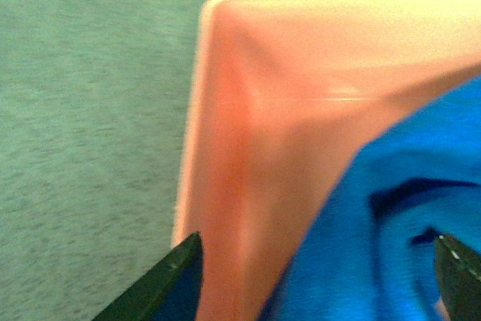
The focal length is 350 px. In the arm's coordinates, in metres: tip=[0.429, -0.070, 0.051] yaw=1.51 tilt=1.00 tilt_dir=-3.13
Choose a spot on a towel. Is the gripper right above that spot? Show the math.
Towel: at (471, 168)
Spot straight below the gripper: (315, 284)
Gap right in the picture: about 0.093 m
Gap up in the picture: about 0.068 m
Picture right, in the arm's axes = (cos(yaw), sin(yaw)) = (cos(1.51), sin(1.51)) = (0.061, 0.998)
Picture up, in the arm's axes = (-sin(yaw), cos(yaw)) = (-0.998, 0.061)
Move = gap right * picture right + gap up * picture up = 0.093 * (0.061, 0.998) + 0.068 * (-0.998, 0.061) = (-0.062, 0.097) m
New position = tip + move = (0.429, -0.070) + (-0.062, 0.097) = (0.367, 0.027) m
Length of the move = sqrt((-0.062)^2 + 0.097^2) = 0.115 m
Lined up (within 0.02 m)? 0.115 >= 0.02, so no
